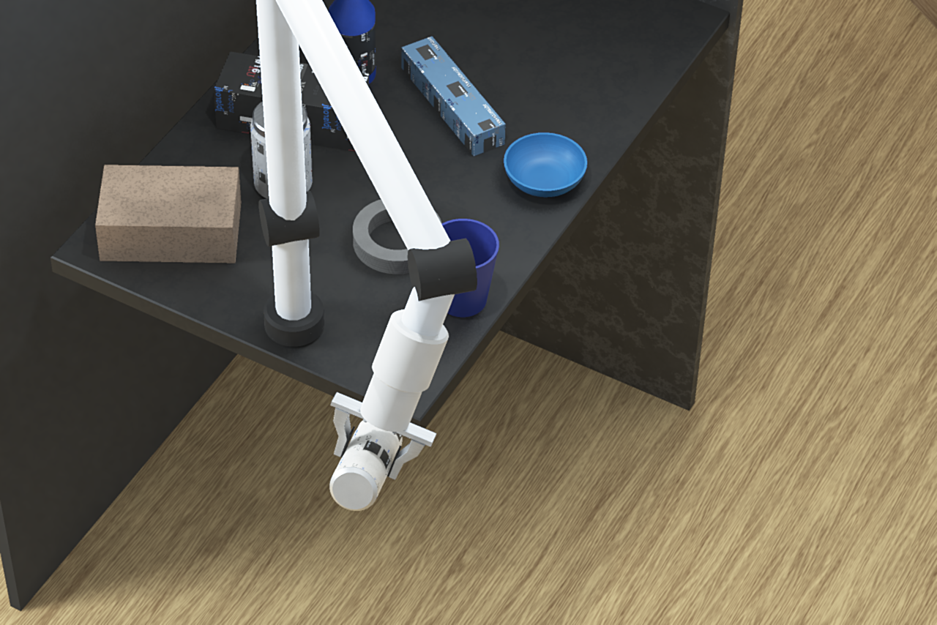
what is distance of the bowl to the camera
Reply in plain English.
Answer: Somewhere near 345 cm.
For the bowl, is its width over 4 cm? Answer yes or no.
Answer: yes
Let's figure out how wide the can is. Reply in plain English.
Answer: 5 cm or so.
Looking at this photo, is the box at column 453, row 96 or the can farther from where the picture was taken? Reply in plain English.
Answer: My answer is the box.
